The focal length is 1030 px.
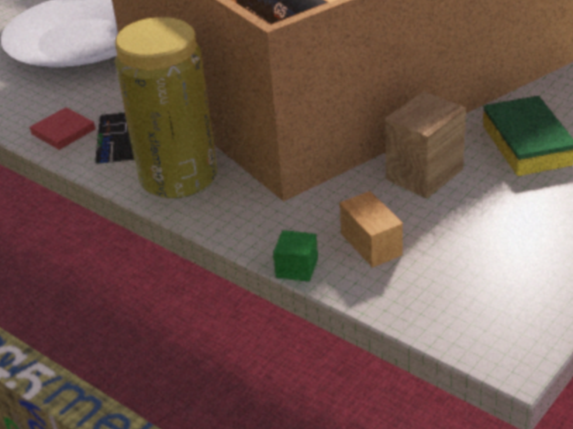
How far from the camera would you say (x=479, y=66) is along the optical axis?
992mm

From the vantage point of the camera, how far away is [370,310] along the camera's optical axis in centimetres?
80.7

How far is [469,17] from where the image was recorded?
3.113 ft

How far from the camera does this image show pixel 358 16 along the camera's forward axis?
867 mm

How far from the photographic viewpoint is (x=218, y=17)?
2.888 ft

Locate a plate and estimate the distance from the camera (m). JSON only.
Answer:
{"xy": [64, 31], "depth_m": 1.198}

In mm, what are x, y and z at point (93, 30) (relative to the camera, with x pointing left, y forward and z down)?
(221, 1196, -211)

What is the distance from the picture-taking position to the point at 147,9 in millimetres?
1003

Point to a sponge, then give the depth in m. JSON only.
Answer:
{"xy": [530, 135], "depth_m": 0.934}

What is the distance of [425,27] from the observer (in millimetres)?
921

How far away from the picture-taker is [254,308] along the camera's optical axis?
210.3 centimetres

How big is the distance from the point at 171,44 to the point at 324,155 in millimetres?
171

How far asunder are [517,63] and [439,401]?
982mm

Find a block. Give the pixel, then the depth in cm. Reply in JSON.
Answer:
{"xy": [425, 144], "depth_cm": 87.7}

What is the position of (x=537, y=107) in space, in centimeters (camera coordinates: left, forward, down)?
(-23.7, 97.0, -10.1)
